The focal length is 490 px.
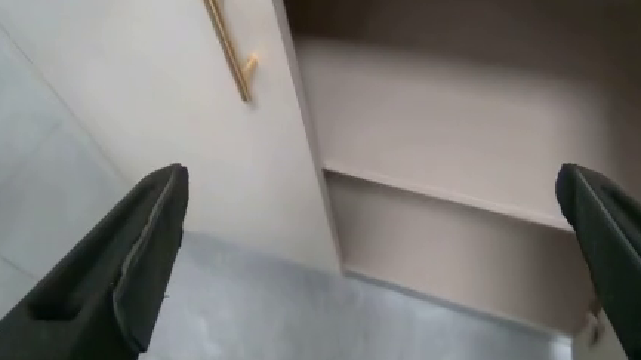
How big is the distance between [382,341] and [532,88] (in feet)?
1.716

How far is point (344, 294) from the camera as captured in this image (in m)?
0.919

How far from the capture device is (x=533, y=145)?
1.793 feet

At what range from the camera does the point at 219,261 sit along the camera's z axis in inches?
39.32

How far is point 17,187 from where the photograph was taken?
722 mm

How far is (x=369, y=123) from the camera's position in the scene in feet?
1.959

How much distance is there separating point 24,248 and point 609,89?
0.849 meters

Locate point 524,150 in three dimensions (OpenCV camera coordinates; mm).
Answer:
(233, -34, 546)

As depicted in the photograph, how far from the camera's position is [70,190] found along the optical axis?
80.9 cm

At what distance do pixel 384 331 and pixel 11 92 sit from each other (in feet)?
2.307

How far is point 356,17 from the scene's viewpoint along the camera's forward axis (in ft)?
2.248

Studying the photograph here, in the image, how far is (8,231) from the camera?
725 mm

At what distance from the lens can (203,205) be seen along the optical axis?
0.809m

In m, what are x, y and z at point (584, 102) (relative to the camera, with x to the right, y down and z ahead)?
(0.315, -0.092, 0.570)

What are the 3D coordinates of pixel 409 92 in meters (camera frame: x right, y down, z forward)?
(0.110, -0.108, 0.603)

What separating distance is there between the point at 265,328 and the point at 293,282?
0.101m
